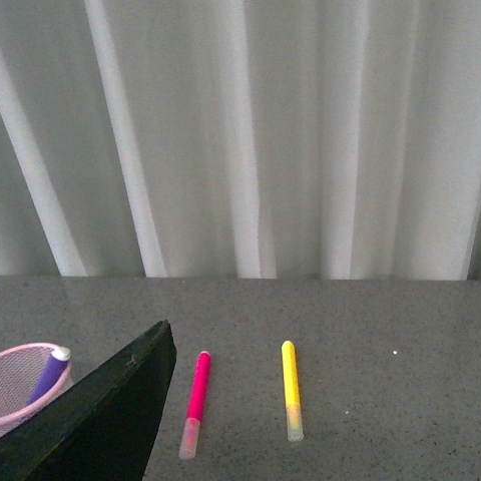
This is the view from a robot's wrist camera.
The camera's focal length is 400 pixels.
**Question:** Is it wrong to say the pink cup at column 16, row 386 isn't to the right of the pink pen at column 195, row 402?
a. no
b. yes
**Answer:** a

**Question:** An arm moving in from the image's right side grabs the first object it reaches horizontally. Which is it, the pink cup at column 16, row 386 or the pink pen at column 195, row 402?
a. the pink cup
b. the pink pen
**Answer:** b

